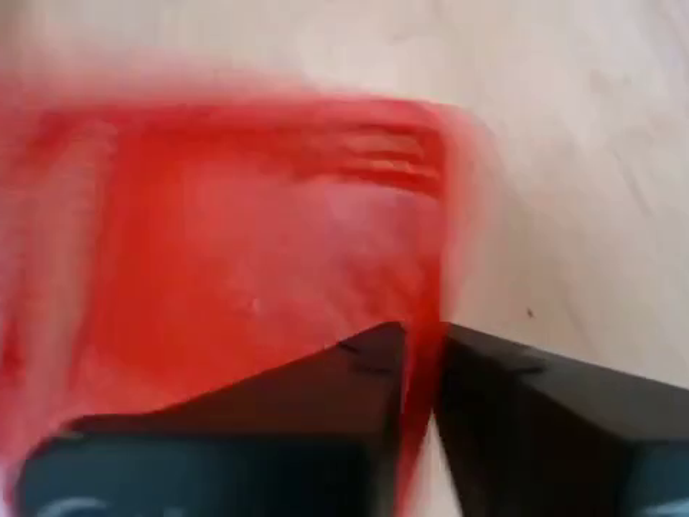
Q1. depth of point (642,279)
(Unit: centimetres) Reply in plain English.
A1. From the lens, point (642,279) is about 14.1 centimetres away.

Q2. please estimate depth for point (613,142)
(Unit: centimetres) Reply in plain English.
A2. Measured from the camera, point (613,142) is 15.0 centimetres away.

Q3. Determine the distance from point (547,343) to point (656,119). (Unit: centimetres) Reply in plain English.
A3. The distance from point (547,343) to point (656,119) is 8.2 centimetres.

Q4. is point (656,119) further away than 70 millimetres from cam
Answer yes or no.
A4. yes

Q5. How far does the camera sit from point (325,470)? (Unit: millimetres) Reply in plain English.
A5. The estimated depth of point (325,470) from the camera is 37 millimetres.

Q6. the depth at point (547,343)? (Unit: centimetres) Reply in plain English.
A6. Along the camera's viewing axis, point (547,343) is 15.3 centimetres out.

